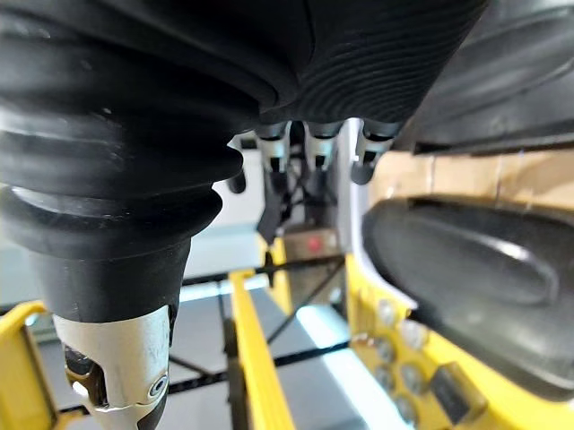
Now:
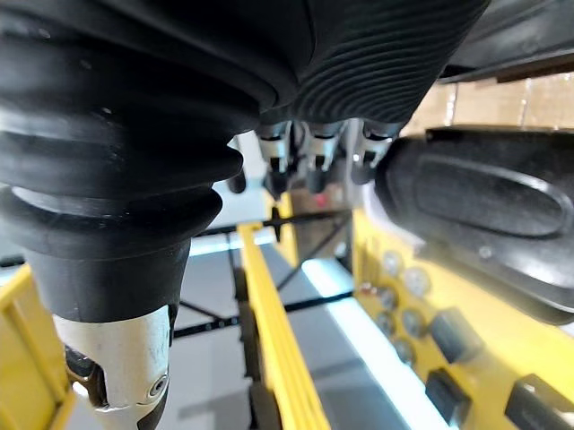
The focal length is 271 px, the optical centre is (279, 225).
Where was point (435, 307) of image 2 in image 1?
[435, 361]
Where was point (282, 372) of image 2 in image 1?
out of view
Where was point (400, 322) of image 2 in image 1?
[400, 376]
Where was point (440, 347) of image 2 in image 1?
[443, 405]
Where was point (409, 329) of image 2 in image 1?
[409, 385]
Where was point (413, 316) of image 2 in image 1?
[412, 371]
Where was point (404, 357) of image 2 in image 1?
[407, 417]
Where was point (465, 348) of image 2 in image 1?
[468, 407]
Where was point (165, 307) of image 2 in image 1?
on the gripper
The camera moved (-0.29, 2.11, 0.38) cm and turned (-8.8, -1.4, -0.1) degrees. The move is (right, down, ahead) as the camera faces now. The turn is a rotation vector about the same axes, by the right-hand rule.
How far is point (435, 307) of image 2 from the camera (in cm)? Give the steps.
In image 1: (435, 361)
Lens distortion: small
With the camera's turn undone = (435, 361) rotated by (8.8, 1.4, 0.1) degrees = (434, 314)
Disparity in y = 314 - 307 = 7 px, too small to triangulate
Depth ≈ 70.7 cm
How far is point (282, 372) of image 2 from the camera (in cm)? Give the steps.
In image 1: out of view, so can't triangulate
Depth ≈ 42.4 cm
